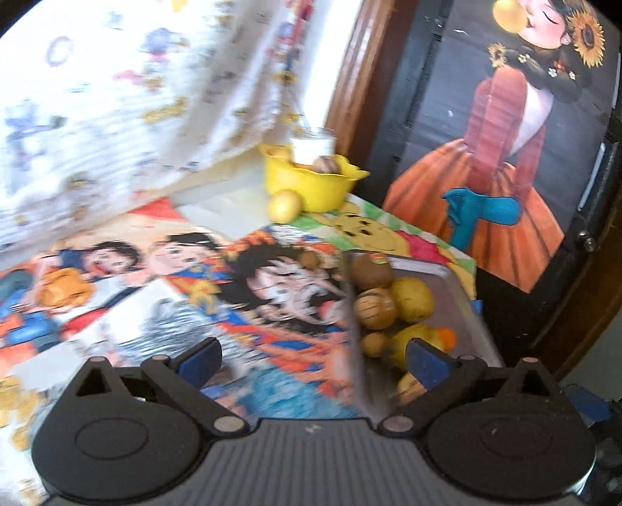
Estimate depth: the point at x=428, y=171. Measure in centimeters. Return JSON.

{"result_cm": 77.6}

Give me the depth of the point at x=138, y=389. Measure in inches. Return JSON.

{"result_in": 3.1}

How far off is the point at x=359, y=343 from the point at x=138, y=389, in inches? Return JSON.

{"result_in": 9.5}

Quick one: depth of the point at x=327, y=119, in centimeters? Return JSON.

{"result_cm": 62.0}

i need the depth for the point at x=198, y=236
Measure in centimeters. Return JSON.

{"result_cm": 39.5}

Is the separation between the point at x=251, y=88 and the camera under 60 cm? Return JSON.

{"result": true}

